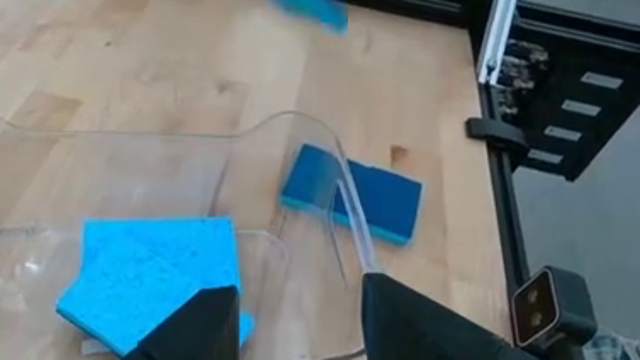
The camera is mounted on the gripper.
how far away is the spot at x=438, y=87 from the camera in this shot
Measure in cm. Round it.

60

Is the distance from the camera to the spot at x=486, y=255 smaller than the distance from the camera to the spot at x=605, y=287? Write 1 for yes and 0 for no.

1

Which is more close to camera, the spot at x=595, y=2 or the spot at x=365, y=143?

spot at x=365, y=143

Check whether the distance from the camera to the spot at x=474, y=272 exceeds 99 cm. Write 1 for yes and 0 for no.

0

Checking: how far is the spot at x=94, y=209 from my camera right now (cm)? Round it.

40

I'd like to know the distance between the spot at x=486, y=255 and the spot at x=605, y=287. Measure in cm. Round it.

141

